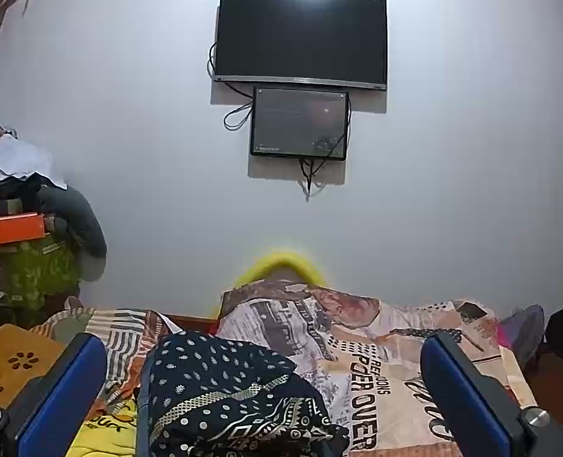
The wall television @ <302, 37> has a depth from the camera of 1.39 m.
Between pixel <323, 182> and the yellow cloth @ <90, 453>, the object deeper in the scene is pixel <323, 182>.
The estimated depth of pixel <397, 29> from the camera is 1.45 m.
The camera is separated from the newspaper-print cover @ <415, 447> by 0.43 m.
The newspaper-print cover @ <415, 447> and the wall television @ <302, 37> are 1.44 m apart.
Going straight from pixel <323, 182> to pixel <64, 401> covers 1.49 m.
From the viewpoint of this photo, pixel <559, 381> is 1.37 m away.
